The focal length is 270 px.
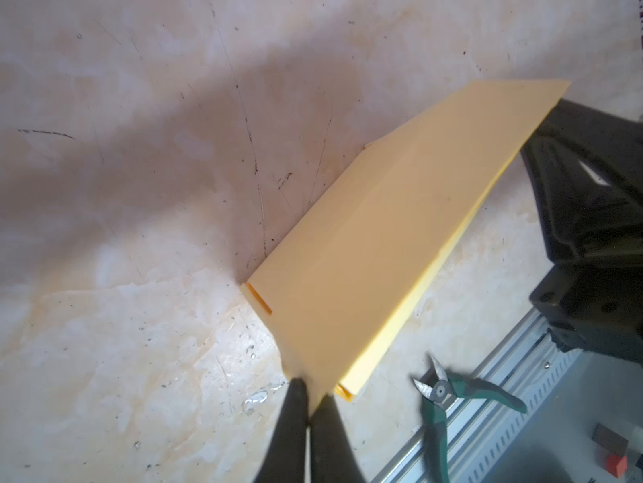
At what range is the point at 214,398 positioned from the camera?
0.200 metres

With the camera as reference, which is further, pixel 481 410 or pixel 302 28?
pixel 481 410

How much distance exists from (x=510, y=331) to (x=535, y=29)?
0.332 metres

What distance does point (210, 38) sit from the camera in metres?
0.173

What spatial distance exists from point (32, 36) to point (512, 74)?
408 millimetres

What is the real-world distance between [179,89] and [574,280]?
0.245m

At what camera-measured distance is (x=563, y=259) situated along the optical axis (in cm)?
15.1

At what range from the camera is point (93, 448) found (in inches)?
6.64

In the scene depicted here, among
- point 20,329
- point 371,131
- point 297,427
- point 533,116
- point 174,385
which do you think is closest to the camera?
point 297,427

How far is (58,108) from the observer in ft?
0.472

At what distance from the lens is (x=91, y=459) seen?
0.169 metres

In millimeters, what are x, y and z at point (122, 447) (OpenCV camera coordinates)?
(-133, 129, 176)

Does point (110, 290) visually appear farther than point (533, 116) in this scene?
Yes

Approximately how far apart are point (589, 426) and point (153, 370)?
66.3cm

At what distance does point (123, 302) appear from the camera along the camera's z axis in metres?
0.168

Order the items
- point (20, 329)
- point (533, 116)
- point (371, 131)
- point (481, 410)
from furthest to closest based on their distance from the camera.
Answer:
point (481, 410), point (371, 131), point (20, 329), point (533, 116)

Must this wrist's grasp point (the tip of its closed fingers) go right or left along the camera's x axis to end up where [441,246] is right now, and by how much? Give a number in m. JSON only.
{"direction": "right", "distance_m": 0.044}

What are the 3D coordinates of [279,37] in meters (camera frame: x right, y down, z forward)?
(-0.031, -0.138, 0.193)

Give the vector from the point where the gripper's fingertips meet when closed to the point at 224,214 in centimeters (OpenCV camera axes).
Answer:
(-6.3, -6.8, 9.5)

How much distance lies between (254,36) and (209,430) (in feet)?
0.880

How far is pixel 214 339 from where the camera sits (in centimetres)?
19.6

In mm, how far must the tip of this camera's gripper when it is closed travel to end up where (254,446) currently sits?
170

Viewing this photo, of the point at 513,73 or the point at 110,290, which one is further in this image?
the point at 513,73

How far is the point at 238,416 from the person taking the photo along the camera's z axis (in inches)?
8.26

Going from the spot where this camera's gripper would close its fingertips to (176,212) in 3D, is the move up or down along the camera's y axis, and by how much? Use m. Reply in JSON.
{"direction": "up", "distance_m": 0.068}

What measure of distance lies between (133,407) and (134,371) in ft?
0.077

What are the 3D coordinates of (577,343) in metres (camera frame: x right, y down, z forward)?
(0.127, 0.047, 0.142)
